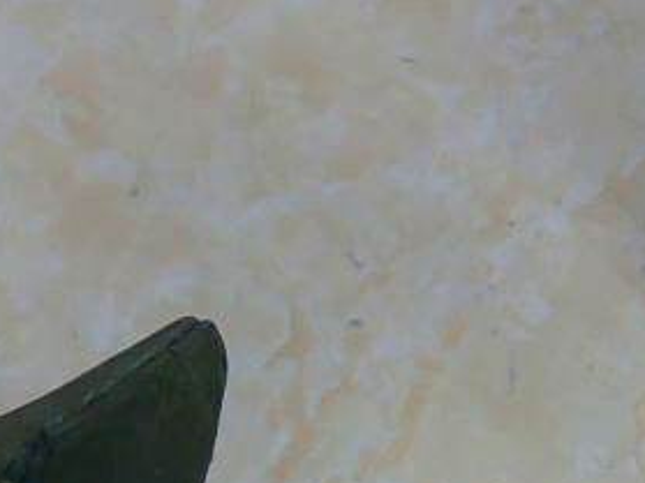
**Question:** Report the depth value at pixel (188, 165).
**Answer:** Pixel (188, 165) is at a depth of 44.2 centimetres.

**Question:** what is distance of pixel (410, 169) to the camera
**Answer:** Pixel (410, 169) appears at a camera distance of 43.1 centimetres.

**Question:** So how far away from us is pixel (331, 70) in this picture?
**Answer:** Along the camera's viewing axis, pixel (331, 70) is 44.1 centimetres out.

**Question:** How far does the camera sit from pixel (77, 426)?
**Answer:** The distance from the camera to pixel (77, 426) is 10.8 centimetres.

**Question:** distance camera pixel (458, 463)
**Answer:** Pixel (458, 463) is at a depth of 41.2 centimetres.

